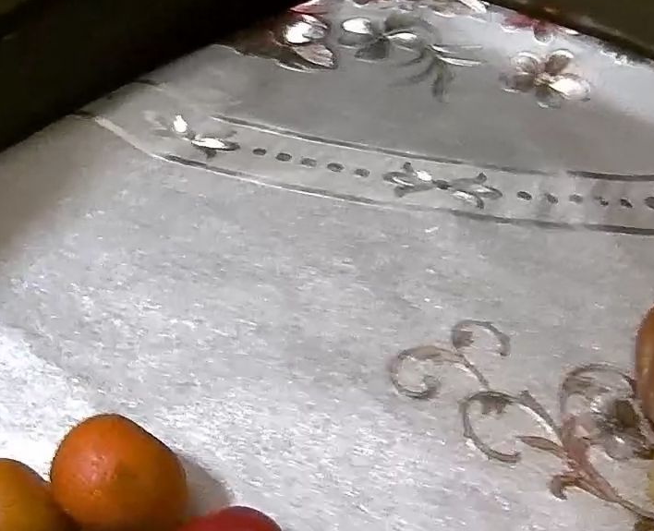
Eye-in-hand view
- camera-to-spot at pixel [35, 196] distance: 24.9 cm
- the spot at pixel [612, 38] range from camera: 32.1 cm
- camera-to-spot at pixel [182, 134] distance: 27.9 cm
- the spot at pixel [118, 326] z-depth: 21.6 cm
